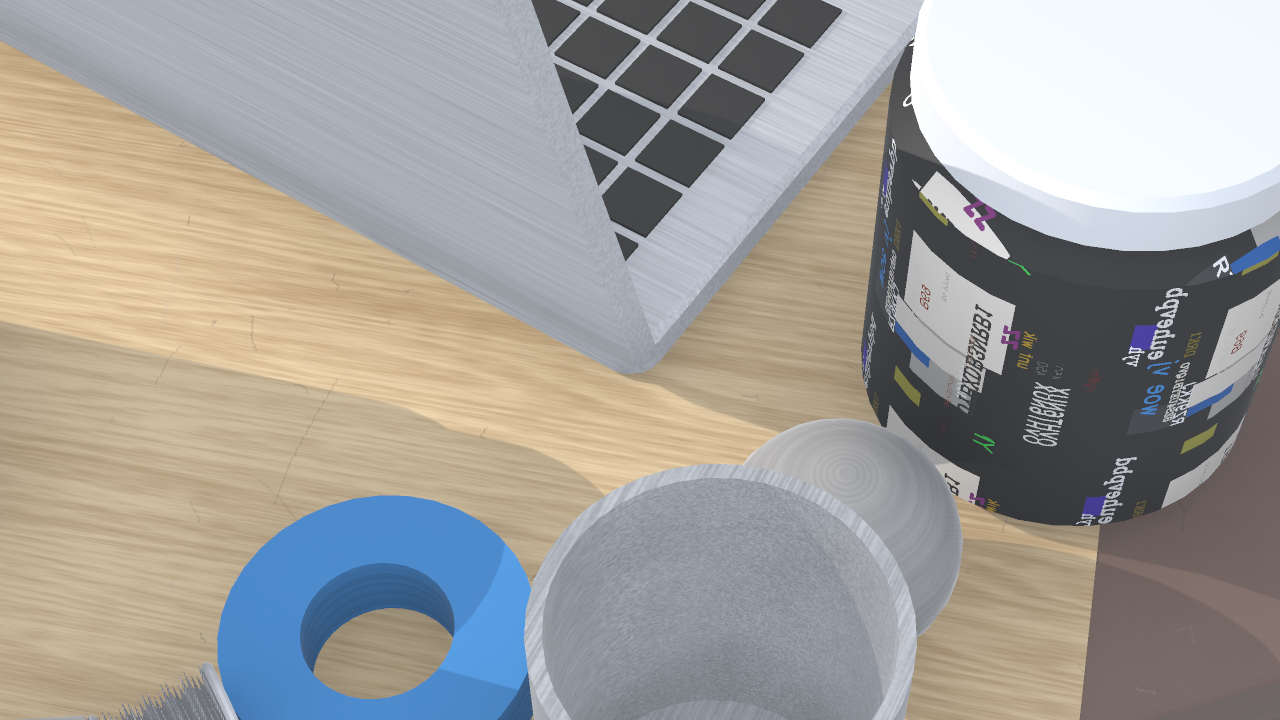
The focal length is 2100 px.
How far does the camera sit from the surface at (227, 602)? 43.7 cm.
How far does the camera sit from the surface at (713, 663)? 42.6 cm.
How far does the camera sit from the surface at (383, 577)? 44.7 cm.
